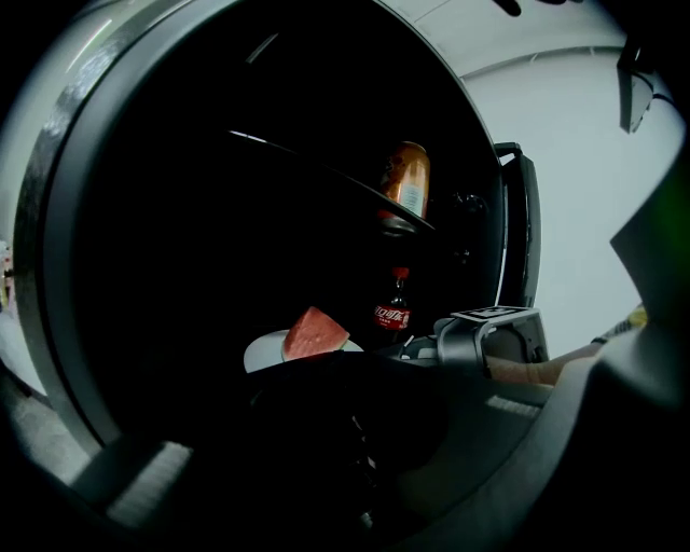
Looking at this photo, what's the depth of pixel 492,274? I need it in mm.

180 mm

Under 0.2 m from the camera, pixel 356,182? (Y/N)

Y

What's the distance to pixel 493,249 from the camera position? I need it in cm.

18.0 cm

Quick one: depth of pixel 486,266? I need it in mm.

186 mm

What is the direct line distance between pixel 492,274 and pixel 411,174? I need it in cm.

17.3 cm

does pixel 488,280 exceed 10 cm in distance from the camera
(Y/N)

Y

